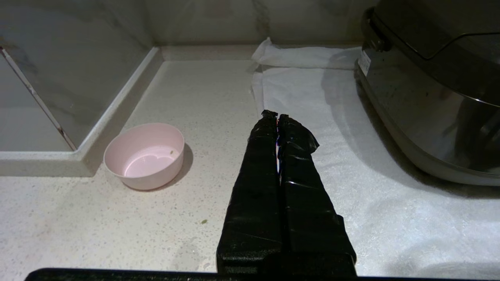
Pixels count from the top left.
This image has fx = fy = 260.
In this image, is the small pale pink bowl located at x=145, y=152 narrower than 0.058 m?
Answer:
no
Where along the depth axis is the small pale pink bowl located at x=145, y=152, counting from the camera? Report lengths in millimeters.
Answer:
425
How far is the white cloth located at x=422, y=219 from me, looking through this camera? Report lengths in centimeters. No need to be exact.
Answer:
33
